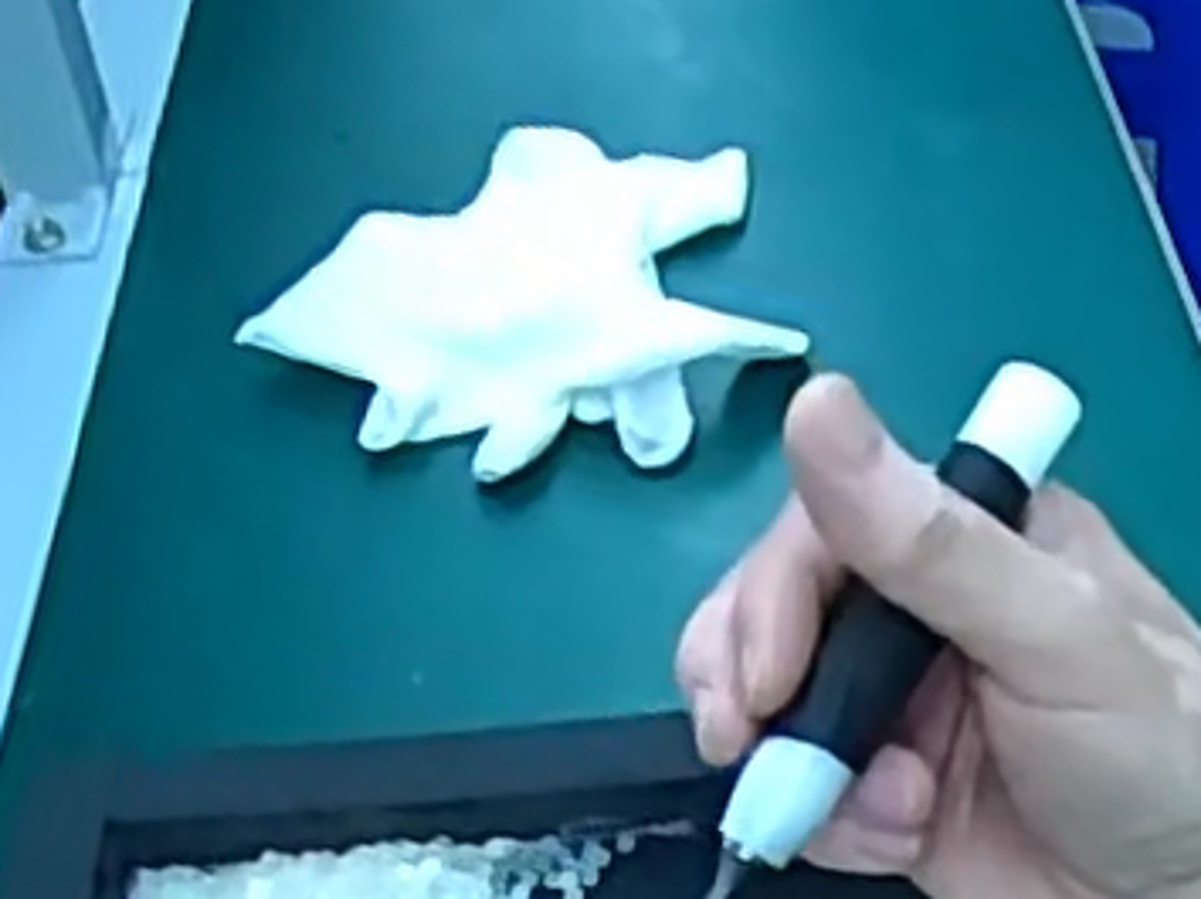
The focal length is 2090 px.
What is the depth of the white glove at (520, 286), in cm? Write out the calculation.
Edges: (235, 338), (808, 338)
True size ≈ 15.6 cm
Size in pixels = 808 - 235 = 573 px
Depth = focal length × true size / size in pixels = 2090 × 15.6 / 573 = 56.9 cm
